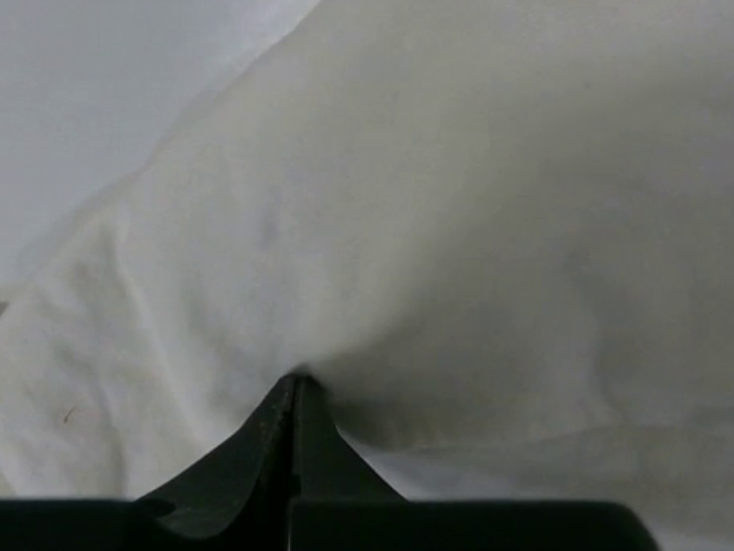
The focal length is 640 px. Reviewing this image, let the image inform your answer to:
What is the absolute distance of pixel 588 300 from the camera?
0.13 metres

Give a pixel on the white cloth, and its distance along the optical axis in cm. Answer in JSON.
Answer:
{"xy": [470, 217], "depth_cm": 13.3}

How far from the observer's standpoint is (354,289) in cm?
14.4

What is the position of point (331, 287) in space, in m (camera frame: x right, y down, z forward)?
(-0.008, 0.003, 0.146)

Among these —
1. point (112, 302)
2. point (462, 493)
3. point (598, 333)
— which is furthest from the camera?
point (112, 302)

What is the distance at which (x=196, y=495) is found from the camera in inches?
3.12

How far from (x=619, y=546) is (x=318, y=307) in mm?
118

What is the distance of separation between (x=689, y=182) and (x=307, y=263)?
7.9cm

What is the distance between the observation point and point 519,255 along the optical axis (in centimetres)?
13.2

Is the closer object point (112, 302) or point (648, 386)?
point (648, 386)

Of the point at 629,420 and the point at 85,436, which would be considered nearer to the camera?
the point at 629,420

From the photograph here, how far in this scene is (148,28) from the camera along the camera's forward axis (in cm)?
12.0

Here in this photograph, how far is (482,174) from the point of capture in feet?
0.43

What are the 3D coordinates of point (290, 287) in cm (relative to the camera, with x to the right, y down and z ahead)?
(-1.8, 0.3, 15.1)

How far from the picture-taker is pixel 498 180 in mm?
129

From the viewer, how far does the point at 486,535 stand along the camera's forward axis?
0.108ft
